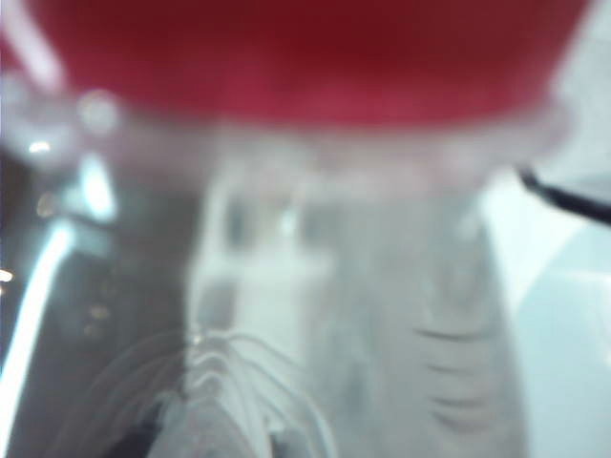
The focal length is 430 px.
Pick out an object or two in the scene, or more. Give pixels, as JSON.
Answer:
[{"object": "mineral water bottle", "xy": [363, 315]}]

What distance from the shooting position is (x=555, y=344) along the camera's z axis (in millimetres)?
169

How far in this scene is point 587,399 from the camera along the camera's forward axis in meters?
0.160

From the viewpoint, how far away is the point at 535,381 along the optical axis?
0.591 ft

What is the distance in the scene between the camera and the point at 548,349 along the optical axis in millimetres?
172
